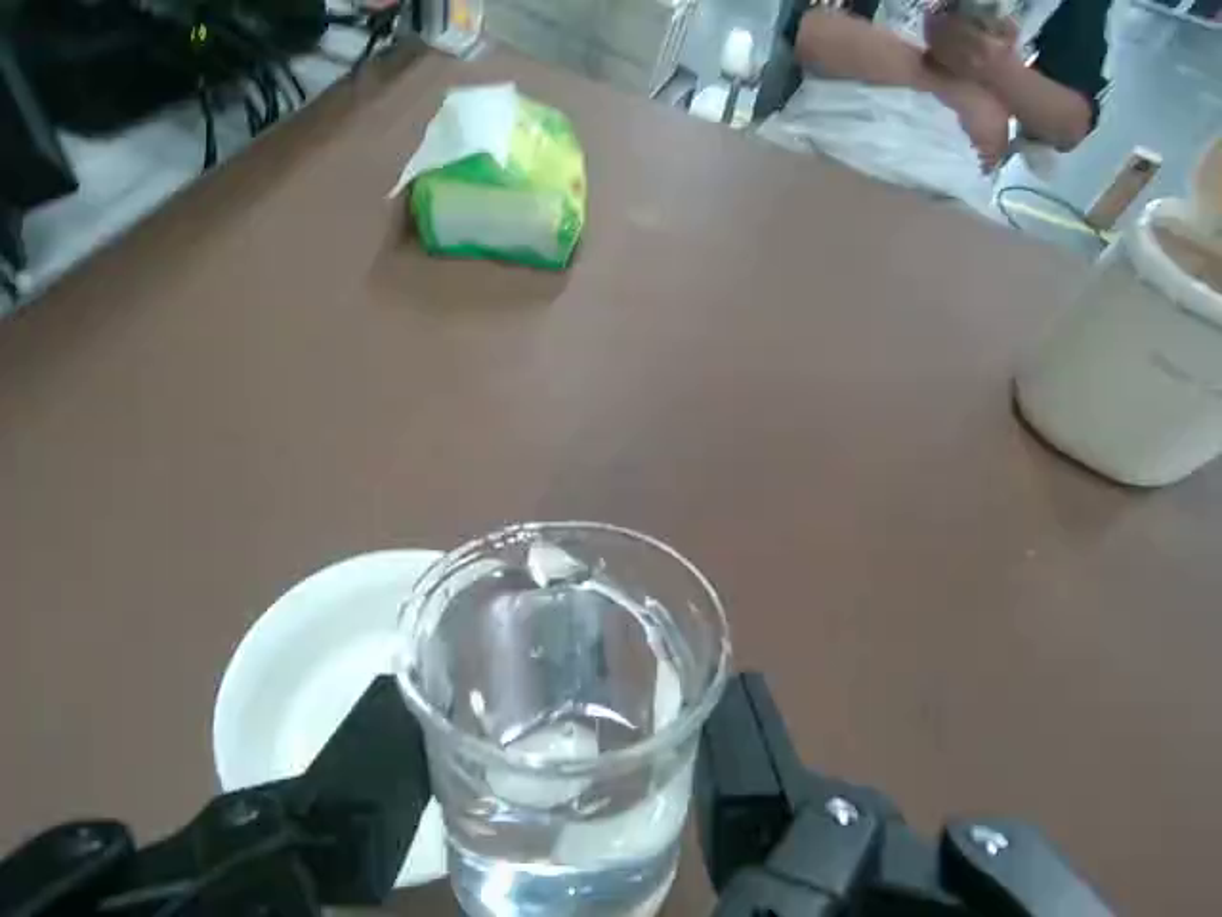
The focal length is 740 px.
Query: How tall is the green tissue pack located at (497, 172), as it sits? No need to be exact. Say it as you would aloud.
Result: Seven centimetres
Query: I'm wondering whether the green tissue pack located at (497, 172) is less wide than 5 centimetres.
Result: No
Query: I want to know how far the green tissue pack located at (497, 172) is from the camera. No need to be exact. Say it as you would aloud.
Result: Forty-six centimetres
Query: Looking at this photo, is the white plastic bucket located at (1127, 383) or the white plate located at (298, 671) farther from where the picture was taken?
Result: The white plastic bucket
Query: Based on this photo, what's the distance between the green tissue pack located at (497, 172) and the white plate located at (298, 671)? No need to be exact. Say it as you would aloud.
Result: Thirty-two centimetres
